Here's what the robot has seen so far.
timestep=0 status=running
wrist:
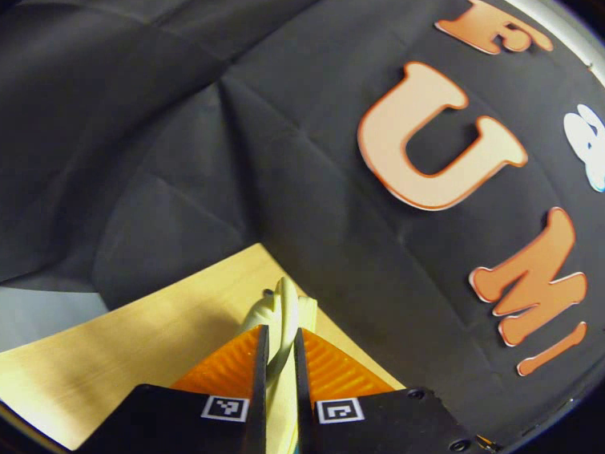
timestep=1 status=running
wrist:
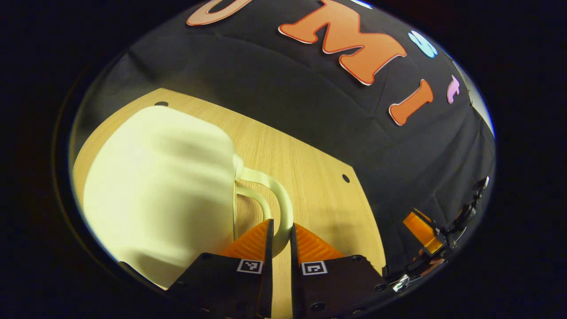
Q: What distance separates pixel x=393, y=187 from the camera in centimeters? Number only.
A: 48.6
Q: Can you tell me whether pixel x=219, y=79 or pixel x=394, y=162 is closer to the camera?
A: pixel x=219, y=79
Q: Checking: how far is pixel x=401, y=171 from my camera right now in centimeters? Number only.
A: 44.1
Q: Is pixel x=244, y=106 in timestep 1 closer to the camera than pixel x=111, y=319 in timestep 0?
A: no
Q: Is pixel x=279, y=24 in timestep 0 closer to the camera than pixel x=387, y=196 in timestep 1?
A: yes
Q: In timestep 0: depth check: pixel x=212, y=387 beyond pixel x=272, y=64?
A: no
